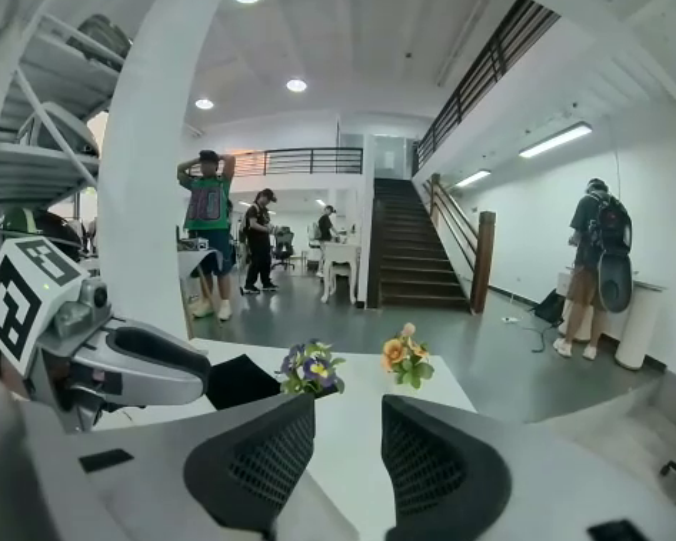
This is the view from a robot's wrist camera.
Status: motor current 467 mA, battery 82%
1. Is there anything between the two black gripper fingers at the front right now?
No, they're empty.
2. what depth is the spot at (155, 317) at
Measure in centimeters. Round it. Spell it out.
seventy-two centimetres
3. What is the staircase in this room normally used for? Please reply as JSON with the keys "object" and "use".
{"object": "staircase", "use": "walking up and down between floors"}
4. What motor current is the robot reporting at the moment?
The reported motor current is 467 mA.
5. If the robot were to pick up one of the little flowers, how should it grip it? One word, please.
Gently
